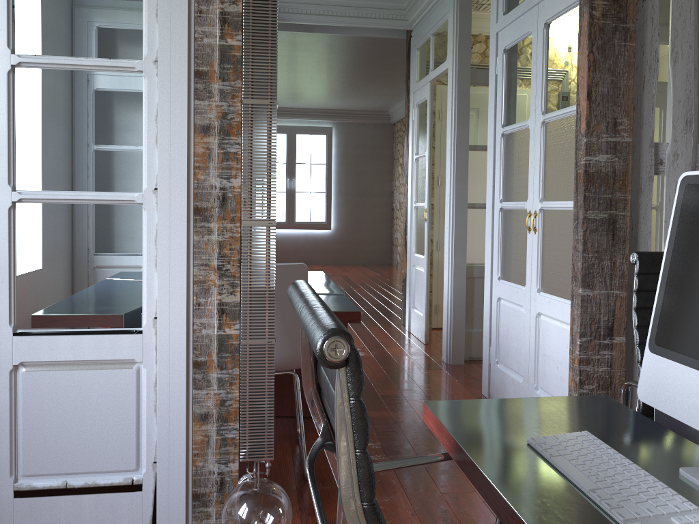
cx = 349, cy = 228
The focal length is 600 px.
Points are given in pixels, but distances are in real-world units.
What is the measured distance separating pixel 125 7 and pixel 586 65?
1555 mm

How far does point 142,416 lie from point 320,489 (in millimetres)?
833

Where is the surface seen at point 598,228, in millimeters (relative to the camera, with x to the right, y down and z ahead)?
(865, 0, 2102)

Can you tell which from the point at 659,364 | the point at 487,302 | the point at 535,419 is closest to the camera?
the point at 659,364

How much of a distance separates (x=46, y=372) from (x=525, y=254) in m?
2.30

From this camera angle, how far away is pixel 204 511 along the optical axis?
2.03 metres

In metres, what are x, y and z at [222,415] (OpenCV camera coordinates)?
(-0.42, 0.63, 2.02)

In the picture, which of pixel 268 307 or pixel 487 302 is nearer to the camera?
pixel 268 307

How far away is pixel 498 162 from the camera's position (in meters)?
3.53

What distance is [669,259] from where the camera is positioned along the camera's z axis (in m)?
1.08

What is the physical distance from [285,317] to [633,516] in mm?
1760

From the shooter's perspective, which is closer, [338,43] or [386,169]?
[338,43]

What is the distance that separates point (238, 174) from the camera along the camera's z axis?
2002mm

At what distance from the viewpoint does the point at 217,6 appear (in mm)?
1971

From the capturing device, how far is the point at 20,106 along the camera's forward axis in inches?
76.0

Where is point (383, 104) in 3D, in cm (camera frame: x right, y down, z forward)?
(61, -224, 1098)

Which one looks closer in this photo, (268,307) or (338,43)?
(268,307)

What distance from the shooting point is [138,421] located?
79.5 inches

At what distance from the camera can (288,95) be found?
33.3 ft

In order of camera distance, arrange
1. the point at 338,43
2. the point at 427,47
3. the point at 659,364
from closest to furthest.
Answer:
1. the point at 659,364
2. the point at 427,47
3. the point at 338,43

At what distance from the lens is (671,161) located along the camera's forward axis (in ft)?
7.15

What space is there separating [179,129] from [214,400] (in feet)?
2.97

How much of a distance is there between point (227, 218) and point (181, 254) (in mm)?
190
